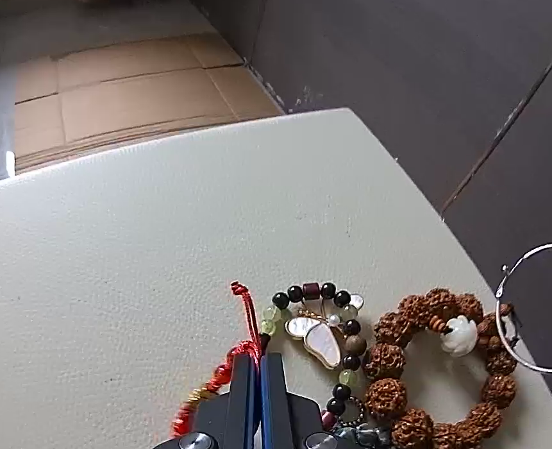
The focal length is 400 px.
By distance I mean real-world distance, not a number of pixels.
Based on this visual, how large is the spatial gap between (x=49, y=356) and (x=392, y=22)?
71.2cm

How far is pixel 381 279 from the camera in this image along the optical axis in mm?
201

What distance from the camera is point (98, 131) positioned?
83.4cm

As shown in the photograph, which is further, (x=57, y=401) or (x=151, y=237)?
(x=151, y=237)

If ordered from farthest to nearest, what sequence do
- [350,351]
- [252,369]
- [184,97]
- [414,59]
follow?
[184,97] → [414,59] → [350,351] → [252,369]

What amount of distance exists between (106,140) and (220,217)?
2.412ft

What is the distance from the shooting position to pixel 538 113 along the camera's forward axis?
0.439 meters

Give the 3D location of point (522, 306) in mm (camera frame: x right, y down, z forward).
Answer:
(390, 119, 522)

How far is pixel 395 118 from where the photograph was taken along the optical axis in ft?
2.267

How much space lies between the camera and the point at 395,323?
0.549ft

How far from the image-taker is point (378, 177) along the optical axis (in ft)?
0.811

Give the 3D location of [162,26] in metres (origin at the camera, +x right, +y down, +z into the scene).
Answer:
(-0.376, -0.690, 1.198)

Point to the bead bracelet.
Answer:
(318, 330)

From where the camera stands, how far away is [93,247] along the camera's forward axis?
17.5 centimetres

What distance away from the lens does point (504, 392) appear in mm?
156

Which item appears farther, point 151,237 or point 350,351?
point 151,237

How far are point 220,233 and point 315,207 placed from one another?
5.7cm

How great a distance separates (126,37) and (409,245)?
1228 millimetres
